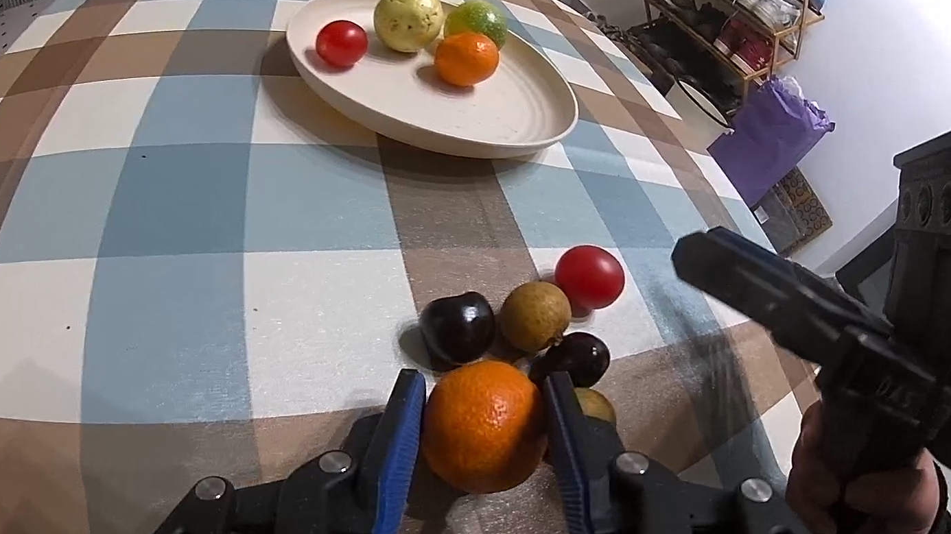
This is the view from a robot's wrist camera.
**For a loop over y counting down from height-1 in top-left-origin pixel coordinates, which is reached first, the brown fruit near [536, 317] or the green fruit near [475, 21]? Answer in JSON.**
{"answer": "the brown fruit"}

**If the yellow fruit near [407, 18] were put where the dark plum is and the dark plum where the yellow fruit near [407, 18] is, would the dark plum be moving away from the camera? Answer in JSON.**
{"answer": "yes"}

